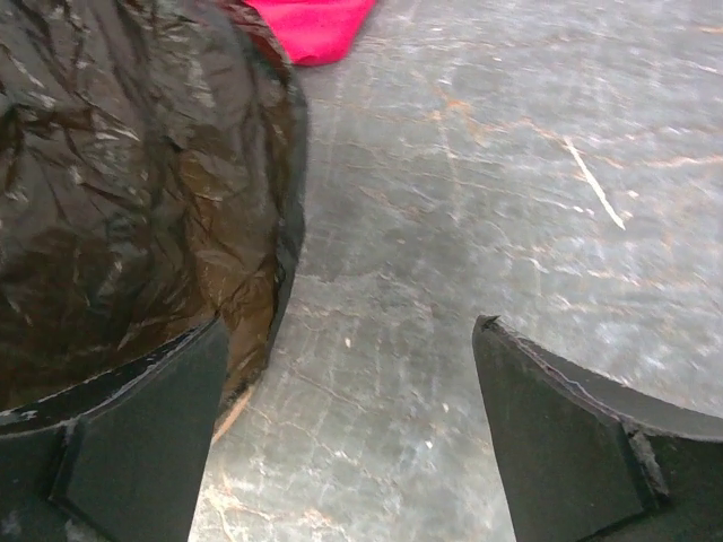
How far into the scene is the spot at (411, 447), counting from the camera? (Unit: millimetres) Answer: The depth is 295 millimetres.
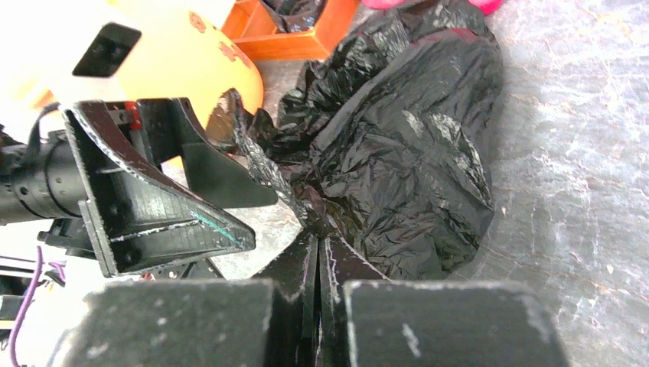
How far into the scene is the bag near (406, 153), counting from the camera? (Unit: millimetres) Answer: The depth is 243 millimetres.
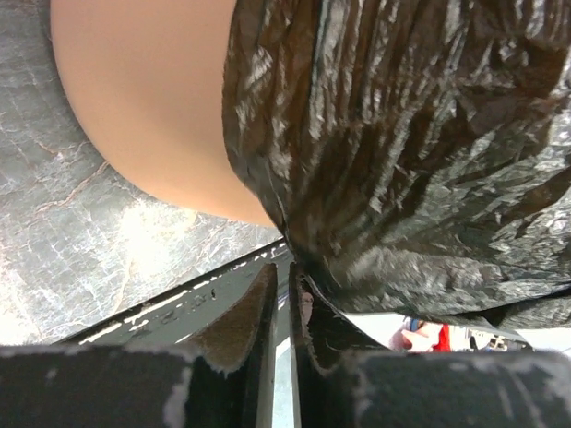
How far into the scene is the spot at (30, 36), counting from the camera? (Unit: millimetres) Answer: The depth is 210 millimetres.
